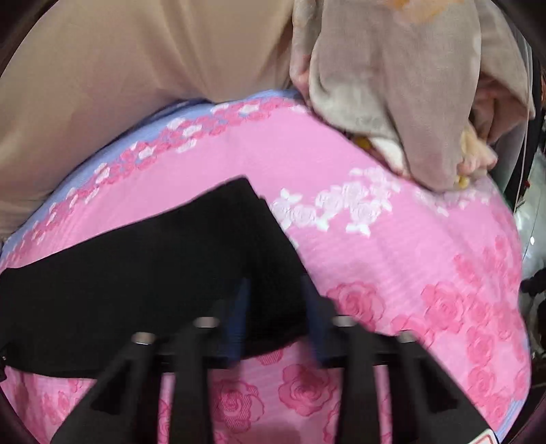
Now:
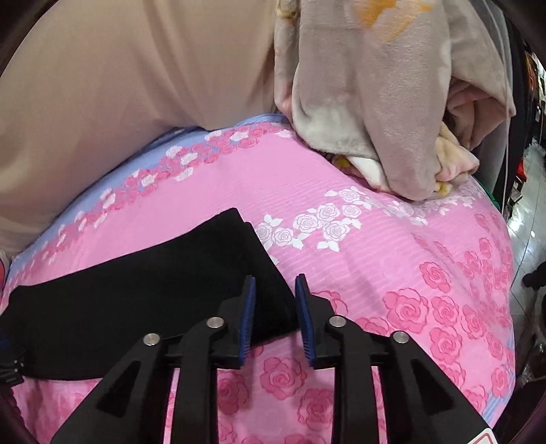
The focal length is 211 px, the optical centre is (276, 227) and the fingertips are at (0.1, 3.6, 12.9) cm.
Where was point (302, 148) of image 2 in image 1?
[318, 124]
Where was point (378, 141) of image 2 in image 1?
[402, 123]
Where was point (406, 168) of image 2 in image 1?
[431, 154]
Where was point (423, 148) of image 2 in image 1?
[451, 135]
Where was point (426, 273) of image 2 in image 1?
[460, 267]
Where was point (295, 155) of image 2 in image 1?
[311, 131]
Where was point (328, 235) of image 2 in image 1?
[357, 216]
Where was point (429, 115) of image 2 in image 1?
[459, 103]
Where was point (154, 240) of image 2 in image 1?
[149, 213]
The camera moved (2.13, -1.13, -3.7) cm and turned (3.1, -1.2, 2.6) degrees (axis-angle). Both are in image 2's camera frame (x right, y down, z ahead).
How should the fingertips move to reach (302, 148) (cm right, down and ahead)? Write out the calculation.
In image 1: (318, 124)
Lens distortion: too large to triangulate
Depth by eye ≈ 33.1 cm
Right of the camera ≈ 4.3 cm
Down from the camera ≈ -13.2 cm
From the fingertips = (right, down, depth) - fingertips = (4.3, -13.2, 33.1) - (0.1, 3.6, 12.9) = (4.2, -16.8, 20.2) cm
Is that point where the fingertips would close? no
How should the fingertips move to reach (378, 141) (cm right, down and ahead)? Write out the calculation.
In image 1: (402, 123)
Lens distortion: too large to triangulate
Depth by eye ≈ 26.4 cm
Right of the camera ≈ 14.9 cm
Down from the camera ≈ -12.6 cm
From the fingertips = (right, down, depth) - fingertips = (14.9, -12.6, 26.4) - (0.1, 3.6, 12.9) = (14.8, -16.2, 13.5) cm
Is that point where the fingertips would close? no
